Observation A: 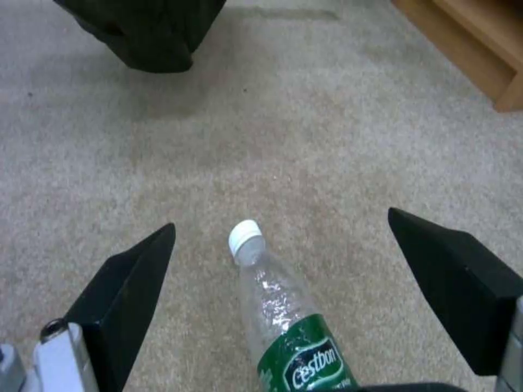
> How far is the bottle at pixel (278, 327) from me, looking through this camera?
0.192 metres.
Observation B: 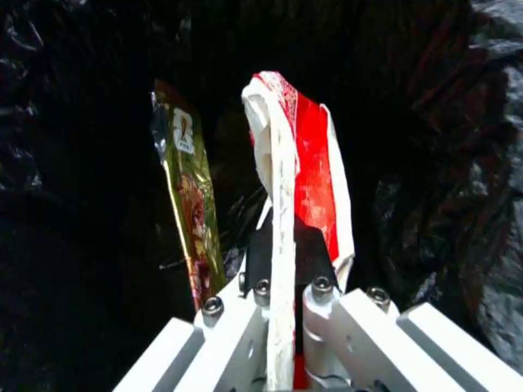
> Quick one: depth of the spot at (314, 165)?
0.142 metres.
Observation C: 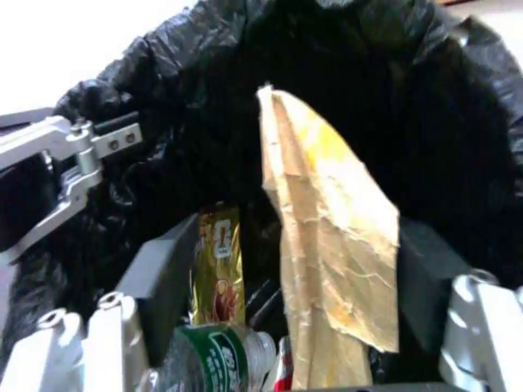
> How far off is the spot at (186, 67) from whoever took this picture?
0.190 metres.
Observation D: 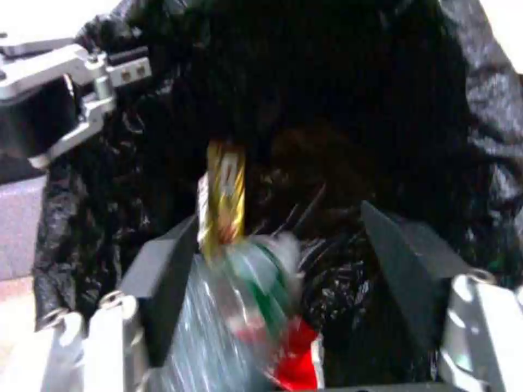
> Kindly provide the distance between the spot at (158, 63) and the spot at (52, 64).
0.078 metres.
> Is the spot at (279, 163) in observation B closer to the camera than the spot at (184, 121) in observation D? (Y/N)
Y.
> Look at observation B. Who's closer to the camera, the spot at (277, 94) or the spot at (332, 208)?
The spot at (277, 94).
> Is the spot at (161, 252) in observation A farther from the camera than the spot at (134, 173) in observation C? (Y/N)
N.
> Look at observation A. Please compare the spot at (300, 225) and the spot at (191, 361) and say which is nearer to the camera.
The spot at (191, 361).
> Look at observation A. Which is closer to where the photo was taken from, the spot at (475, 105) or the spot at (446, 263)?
The spot at (446, 263).
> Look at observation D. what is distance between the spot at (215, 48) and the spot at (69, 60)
0.108 metres.
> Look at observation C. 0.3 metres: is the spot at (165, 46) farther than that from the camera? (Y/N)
N.
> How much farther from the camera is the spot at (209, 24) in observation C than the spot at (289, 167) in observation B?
0.089 metres.
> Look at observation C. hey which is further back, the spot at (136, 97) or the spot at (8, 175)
The spot at (136, 97).
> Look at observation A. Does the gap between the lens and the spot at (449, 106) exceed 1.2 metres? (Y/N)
N.
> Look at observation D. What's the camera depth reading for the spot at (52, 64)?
0.156 metres.
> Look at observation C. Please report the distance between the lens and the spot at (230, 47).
0.191 metres.
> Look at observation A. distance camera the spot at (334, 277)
0.279 metres.
